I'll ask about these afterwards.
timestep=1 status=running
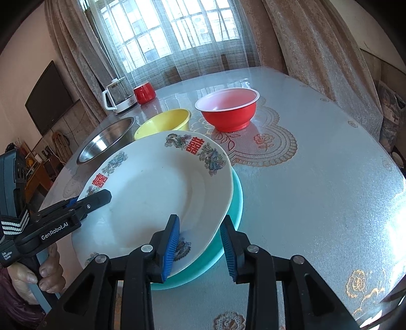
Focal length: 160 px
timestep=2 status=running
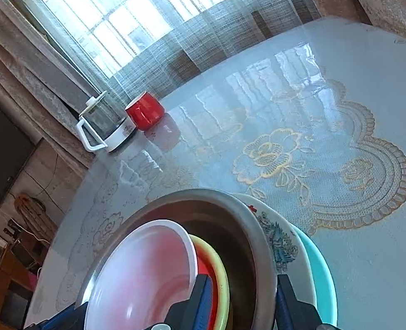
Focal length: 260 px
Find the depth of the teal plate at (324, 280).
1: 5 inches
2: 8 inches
1

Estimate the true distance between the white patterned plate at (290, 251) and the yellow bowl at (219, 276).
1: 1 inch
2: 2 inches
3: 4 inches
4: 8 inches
2

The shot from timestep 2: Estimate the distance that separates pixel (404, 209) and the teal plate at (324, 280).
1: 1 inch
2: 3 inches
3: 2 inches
2

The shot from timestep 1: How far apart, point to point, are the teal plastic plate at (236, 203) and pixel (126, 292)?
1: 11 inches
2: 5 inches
2

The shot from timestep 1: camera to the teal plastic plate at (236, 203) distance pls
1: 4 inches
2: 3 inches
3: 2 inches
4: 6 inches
4

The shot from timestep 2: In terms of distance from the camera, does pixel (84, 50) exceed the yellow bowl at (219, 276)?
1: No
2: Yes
2

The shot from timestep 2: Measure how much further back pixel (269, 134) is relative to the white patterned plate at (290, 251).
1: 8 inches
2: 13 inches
1

